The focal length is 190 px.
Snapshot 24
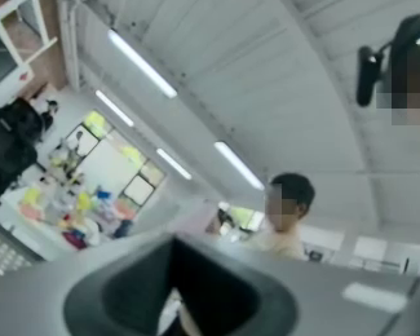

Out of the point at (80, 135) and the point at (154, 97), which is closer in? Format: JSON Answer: {"value": "point at (154, 97)"}
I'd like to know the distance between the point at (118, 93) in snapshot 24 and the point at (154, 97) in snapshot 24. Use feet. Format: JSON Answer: {"value_ft": 2.8}
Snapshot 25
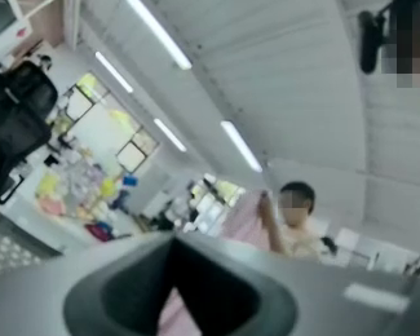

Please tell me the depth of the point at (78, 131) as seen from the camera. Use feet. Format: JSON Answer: {"value_ft": 11.7}
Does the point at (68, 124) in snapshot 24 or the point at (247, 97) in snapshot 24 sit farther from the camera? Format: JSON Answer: {"value": "point at (68, 124) in snapshot 24"}
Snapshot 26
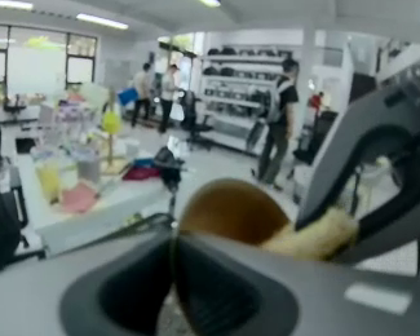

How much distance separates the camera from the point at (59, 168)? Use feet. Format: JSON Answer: {"value_ft": 1.5}
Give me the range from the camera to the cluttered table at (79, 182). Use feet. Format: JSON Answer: {"value_ft": 1.7}
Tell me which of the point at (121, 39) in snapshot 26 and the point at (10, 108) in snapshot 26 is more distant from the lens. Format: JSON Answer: {"value": "point at (121, 39) in snapshot 26"}
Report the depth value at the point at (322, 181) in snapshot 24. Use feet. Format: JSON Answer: {"value_ft": 8.2}
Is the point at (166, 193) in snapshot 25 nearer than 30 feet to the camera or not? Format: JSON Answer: {"value": true}
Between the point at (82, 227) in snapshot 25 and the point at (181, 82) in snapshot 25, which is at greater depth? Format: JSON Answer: {"value": "point at (181, 82) in snapshot 25"}
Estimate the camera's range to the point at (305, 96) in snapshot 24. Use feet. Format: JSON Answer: {"value_ft": 5.4}
